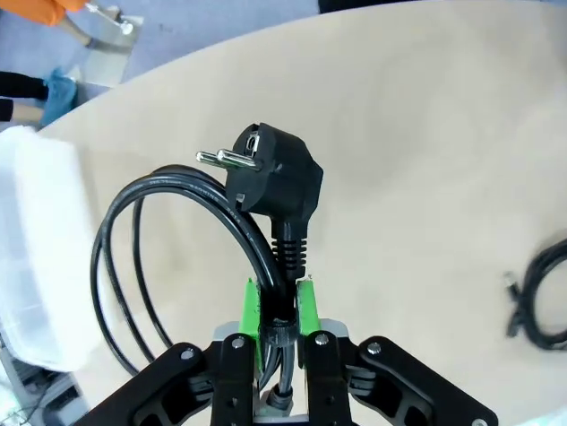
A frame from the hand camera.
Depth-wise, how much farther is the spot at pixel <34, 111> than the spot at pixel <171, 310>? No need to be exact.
~834 mm

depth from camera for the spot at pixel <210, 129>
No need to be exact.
~364 mm

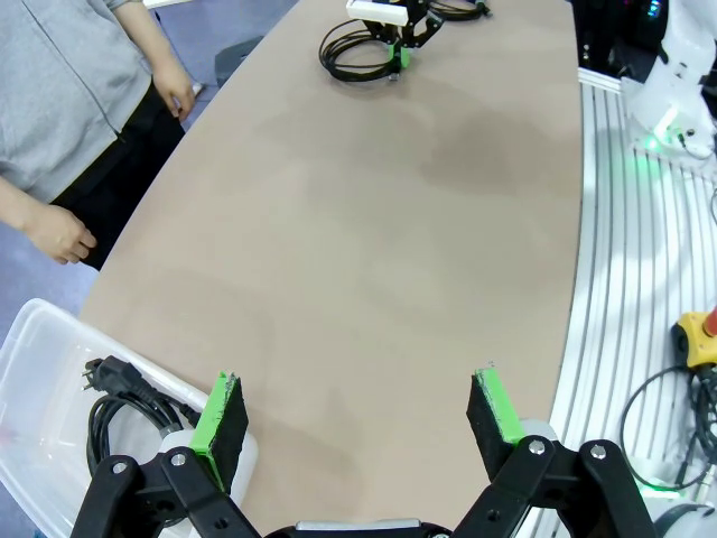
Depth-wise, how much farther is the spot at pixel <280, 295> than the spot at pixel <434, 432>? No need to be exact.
~84 mm

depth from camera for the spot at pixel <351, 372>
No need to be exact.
~404 mm

